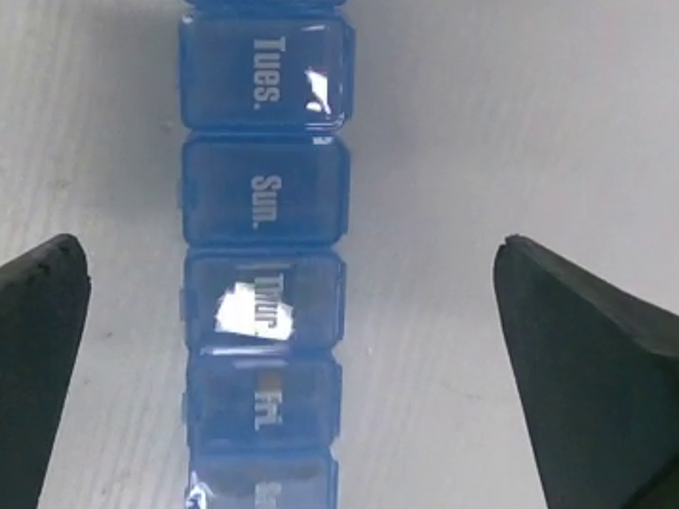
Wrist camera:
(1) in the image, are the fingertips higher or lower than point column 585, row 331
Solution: Higher
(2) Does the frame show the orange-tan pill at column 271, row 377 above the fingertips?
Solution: No
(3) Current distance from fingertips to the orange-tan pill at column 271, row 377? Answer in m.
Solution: About 0.054 m
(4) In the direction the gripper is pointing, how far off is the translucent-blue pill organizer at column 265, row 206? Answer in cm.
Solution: About 2.4 cm
